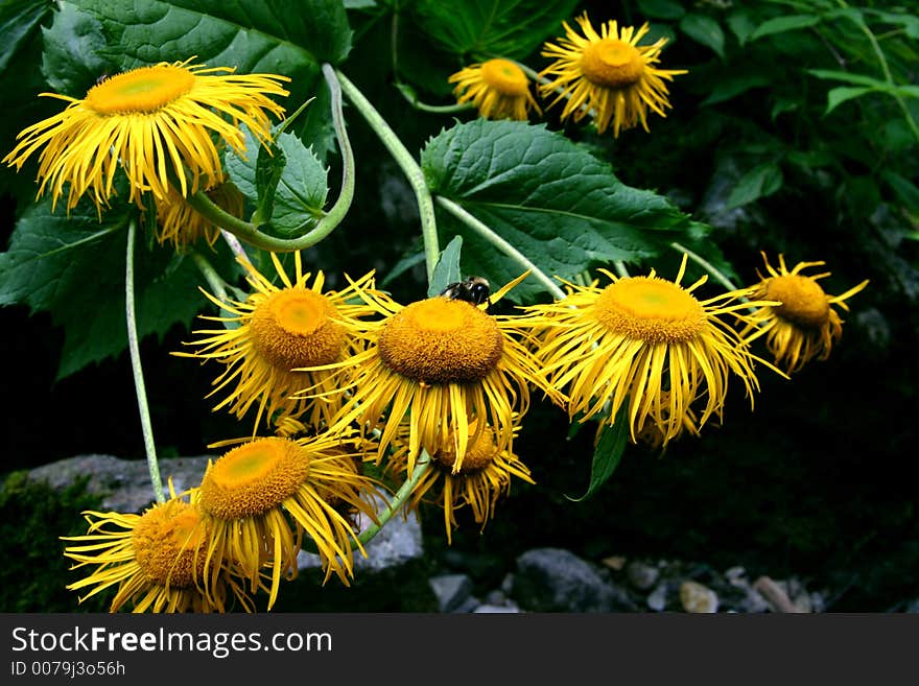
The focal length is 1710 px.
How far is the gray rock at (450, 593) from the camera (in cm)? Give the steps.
Edges: (430, 586), (473, 586)
Actual span ≈ 2.0 cm
Span in pixels = 473 - 430 = 43 px
Depth = focal length * actual span / span in pixels = 1710 * 2.0 / 43 = 79.5 cm
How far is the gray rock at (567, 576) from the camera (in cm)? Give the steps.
Edges: (512, 593), (625, 593)
Actual span ≈ 5.4 cm
Span in pixels = 625 - 512 = 113 px
Depth = focal length * actual span / span in pixels = 1710 * 5.4 / 113 = 81.7 cm
